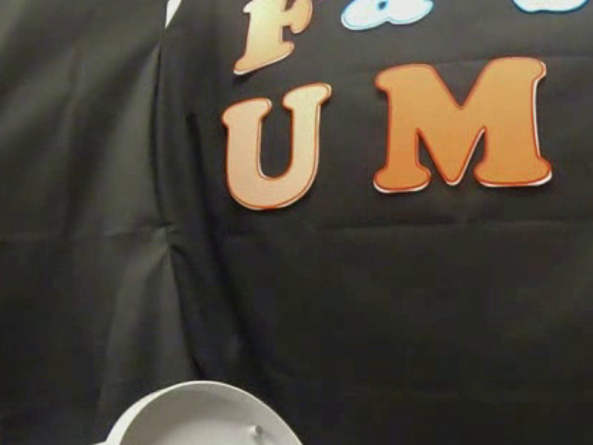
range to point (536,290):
0.870 m.
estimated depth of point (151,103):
1.450 m.
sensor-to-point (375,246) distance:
1.071 m.
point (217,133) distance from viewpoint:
1.394 m.
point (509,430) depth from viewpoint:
0.869 m.
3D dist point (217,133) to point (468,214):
0.811 m.
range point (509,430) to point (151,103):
1.483 m.
